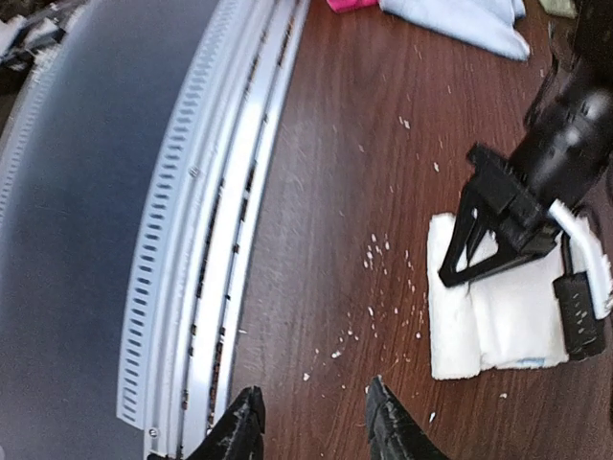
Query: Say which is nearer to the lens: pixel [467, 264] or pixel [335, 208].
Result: pixel [467, 264]
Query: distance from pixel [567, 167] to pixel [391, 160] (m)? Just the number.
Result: 0.163
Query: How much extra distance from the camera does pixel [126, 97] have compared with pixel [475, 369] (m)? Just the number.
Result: 0.147
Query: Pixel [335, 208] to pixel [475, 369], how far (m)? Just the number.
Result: 0.179
